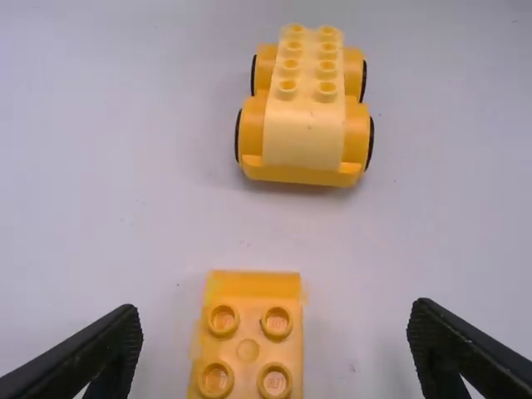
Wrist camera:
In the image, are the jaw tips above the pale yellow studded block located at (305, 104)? No
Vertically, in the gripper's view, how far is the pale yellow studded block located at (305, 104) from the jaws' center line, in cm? 5.1 centimeters up
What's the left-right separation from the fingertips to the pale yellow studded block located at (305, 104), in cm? 1.2 centimeters right
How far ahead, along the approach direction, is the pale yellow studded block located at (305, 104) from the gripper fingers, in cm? Around 6.3 centimeters
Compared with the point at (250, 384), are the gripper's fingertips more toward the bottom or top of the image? Top
